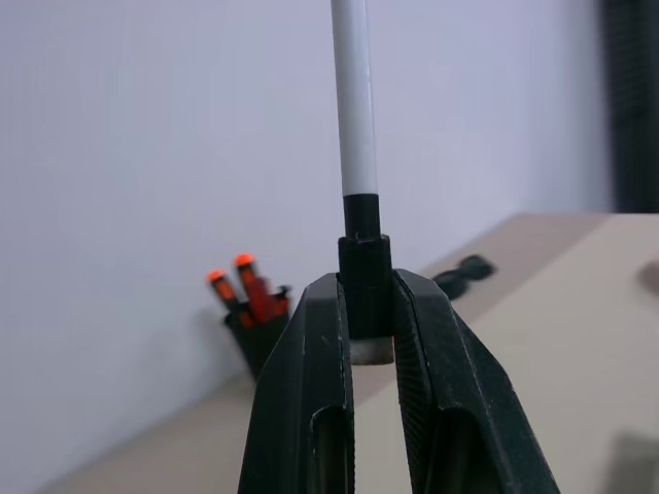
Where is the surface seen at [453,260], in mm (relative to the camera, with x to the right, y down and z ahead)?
(237, 20, 768)

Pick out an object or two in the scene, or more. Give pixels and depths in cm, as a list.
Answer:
- slim marker [353, 103]: 9.9 cm

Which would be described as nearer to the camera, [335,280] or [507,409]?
[507,409]

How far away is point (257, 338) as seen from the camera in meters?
0.449

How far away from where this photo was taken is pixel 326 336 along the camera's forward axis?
71mm

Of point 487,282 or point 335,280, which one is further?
point 487,282

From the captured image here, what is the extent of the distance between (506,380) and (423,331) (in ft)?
0.049

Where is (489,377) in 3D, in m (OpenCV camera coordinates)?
(0.026, 0.020, 0.064)

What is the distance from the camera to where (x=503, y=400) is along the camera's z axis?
0.061 metres

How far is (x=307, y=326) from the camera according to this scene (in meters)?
0.074

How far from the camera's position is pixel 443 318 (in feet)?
0.246

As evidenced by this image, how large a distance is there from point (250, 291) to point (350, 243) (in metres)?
0.350

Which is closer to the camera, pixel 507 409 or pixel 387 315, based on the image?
pixel 507 409

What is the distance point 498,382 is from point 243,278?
0.407 metres

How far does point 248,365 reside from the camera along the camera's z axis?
0.467m

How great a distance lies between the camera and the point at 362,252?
9.7 cm

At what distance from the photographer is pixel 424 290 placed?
0.085 m

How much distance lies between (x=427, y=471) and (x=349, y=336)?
0.118 ft
